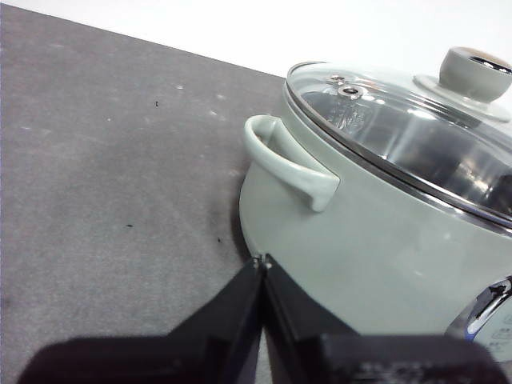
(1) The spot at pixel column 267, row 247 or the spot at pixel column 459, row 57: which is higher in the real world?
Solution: The spot at pixel column 459, row 57
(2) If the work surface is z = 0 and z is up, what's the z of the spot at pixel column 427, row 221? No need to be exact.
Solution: 0.13 metres
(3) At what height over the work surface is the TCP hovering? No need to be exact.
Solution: 0.12 metres
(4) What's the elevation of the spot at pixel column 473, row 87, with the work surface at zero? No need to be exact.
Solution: 0.18 metres
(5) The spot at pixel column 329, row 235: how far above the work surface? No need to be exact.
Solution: 0.09 metres
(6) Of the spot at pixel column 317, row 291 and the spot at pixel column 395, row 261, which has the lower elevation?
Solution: The spot at pixel column 317, row 291
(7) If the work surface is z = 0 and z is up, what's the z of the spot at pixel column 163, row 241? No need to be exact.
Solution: 0.00 metres
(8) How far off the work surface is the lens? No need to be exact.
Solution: 0.21 metres
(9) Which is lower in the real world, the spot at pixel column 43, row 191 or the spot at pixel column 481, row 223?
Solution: The spot at pixel column 43, row 191
